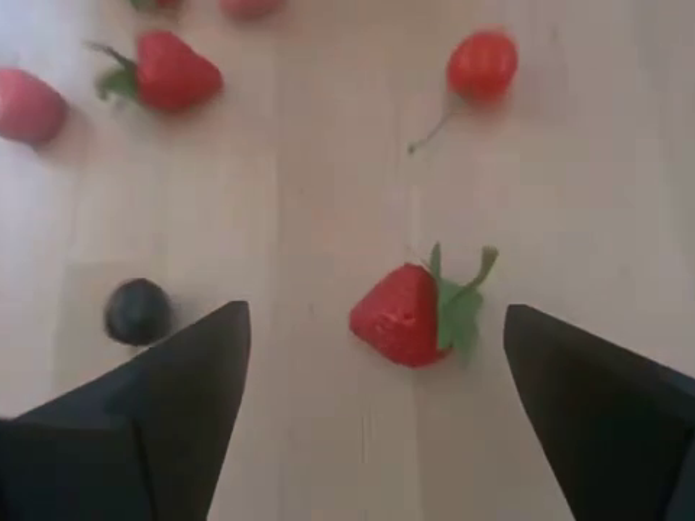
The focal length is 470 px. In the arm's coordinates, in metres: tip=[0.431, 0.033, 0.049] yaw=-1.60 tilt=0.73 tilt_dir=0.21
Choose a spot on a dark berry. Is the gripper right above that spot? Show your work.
Dark berry: pixel (139, 310)
Spot straight below the gripper: (395, 366)
Offset right in the image ≈ -0.089 m
Offset up in the image ≈ 0.019 m
Image right, in the arm's axes = (cos(yaw), sin(yaw)) = (cos(-1.60), sin(-1.60)) = (-0.029, -1.000)
Image up, in the arm's axes = (-sin(yaw), cos(yaw)) = (1.000, -0.029)
Move = offset right * image right + offset up * image up = -0.089 * (-0.029, -1.000) + 0.019 * (1.000, -0.029) = (0.022, 0.088) m
New position = tip + move = (0.431, 0.033) + (0.022, 0.088) = (0.453, 0.121) m
Distance to move = sqrt(0.022^2 + 0.088^2) = 0.091 m
Lined up (within 0.02 m)? 0.091 >= 0.02, so no
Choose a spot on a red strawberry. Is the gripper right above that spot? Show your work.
Red strawberry: pixel (414, 310)
Spot straight below the gripper: (395, 366)
Offset right in the image ≈ 0.008 m
Offset up in the image ≈ 0.015 m
Image right, in the arm's axes = (cos(yaw), sin(yaw)) = (cos(-1.60), sin(-1.60)) = (-0.029, -1.000)
Image up, in the arm's axes = (-sin(yaw), cos(yaw)) = (1.000, -0.029)
Move = offset right * image right + offset up * image up = 0.008 * (-0.029, -1.000) + 0.015 * (1.000, -0.029) = (0.015, -0.008) m
New position = tip + move = (0.431, 0.033) + (0.015, -0.008) = (0.446, 0.025) m
Distance to move = sqrt(0.015^2 + (-0.008)^2) = 0.017 m
Lined up (within 0.02 m)? 0.017 < 0.02, so yes
